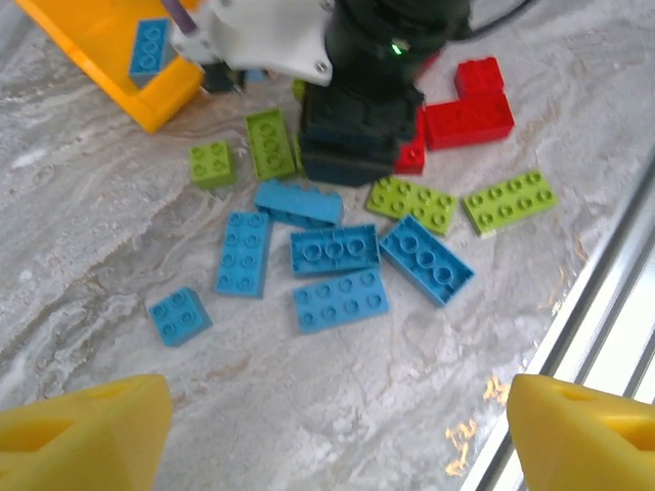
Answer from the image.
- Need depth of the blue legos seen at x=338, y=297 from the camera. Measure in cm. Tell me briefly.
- Around 28.2 cm.
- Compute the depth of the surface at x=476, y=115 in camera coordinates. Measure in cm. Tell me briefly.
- Roughly 31.1 cm.
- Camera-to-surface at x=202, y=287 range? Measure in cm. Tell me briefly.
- Around 31.3 cm.
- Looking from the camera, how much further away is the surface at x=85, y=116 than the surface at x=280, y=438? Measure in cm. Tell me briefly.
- 10.1 cm farther.
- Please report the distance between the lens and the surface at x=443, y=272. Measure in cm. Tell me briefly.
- Roughly 28.6 cm.
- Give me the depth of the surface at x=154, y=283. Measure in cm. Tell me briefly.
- Roughly 31.8 cm from the viewpoint.
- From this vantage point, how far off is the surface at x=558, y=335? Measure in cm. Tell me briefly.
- About 28.2 cm from the camera.
